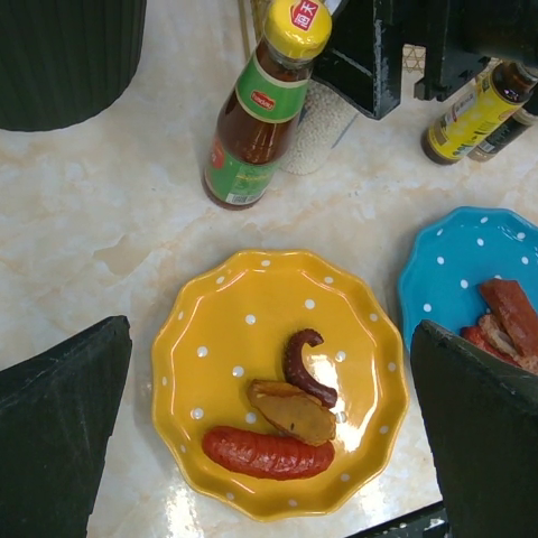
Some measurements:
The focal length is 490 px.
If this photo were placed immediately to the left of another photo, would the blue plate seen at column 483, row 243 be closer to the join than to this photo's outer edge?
yes
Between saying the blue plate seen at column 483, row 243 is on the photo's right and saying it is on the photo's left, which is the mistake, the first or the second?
the second
